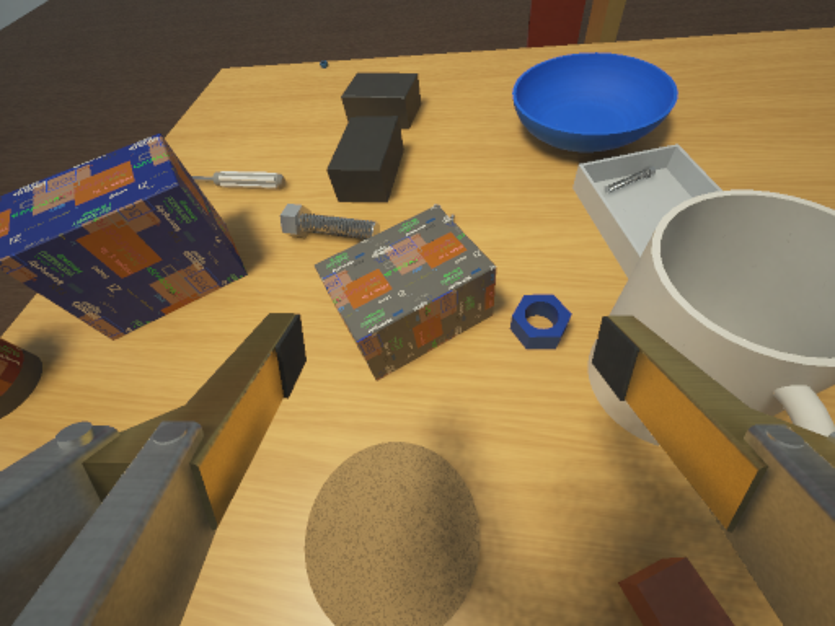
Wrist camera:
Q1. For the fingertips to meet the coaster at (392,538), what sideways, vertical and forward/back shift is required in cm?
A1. Left by 2.2 centimeters, down by 13.5 centimeters, forward by 3.2 centimeters.

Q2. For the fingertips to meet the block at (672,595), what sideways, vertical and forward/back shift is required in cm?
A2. Right by 9.4 centimeters, down by 11.6 centimeters, back by 0.5 centimeters.

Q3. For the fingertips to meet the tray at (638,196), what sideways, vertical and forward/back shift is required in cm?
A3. Right by 16.8 centimeters, up by 0.6 centimeters, forward by 22.3 centimeters.

